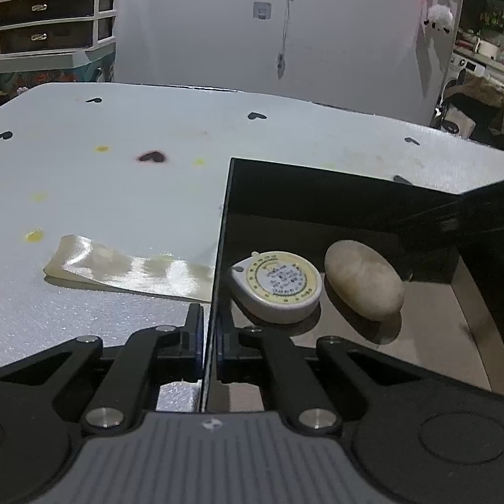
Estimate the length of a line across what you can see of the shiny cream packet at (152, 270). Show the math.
Real size ≈ 11.0 cm
Endpoints: (53, 255), (212, 280)
Size in the image = √((212 − 53)² + (280 − 255)²) = 161 px
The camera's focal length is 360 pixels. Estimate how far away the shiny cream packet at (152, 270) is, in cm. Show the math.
Depth = focal length × real size ÷ size in the image = 360 × 11.0 ÷ 161 = 24.6 cm
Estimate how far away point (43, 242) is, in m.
0.253
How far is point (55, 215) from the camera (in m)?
0.281
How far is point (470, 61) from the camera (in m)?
2.005
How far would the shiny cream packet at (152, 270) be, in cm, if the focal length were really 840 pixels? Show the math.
Depth = focal length × real size ÷ size in the image = 840 × 11.0 ÷ 161 = 57.4 cm
